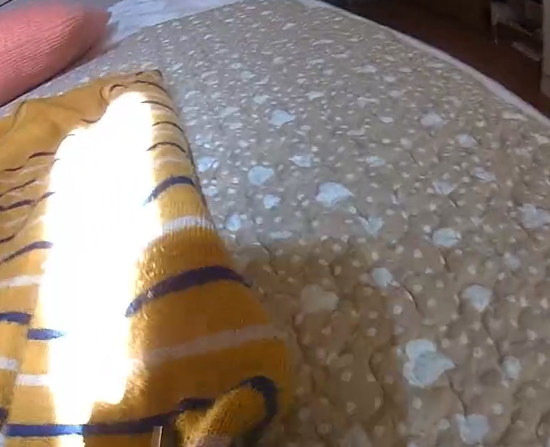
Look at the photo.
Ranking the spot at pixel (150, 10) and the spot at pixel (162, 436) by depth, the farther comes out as the spot at pixel (150, 10).
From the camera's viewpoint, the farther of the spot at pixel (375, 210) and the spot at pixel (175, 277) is the spot at pixel (375, 210).
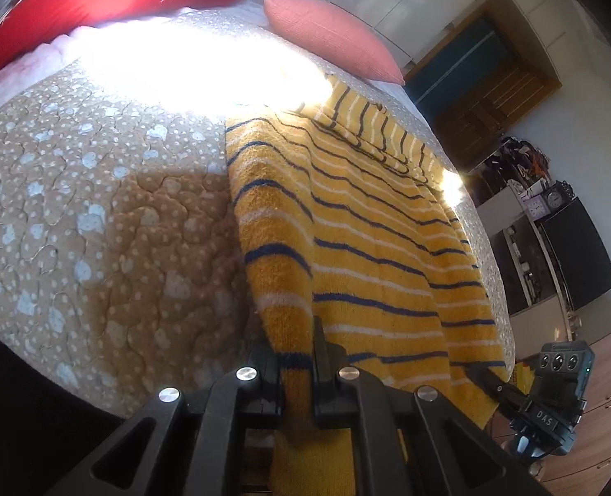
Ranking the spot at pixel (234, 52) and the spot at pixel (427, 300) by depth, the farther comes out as the spot at pixel (234, 52).
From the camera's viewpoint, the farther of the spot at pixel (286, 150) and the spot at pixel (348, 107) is the spot at pixel (348, 107).
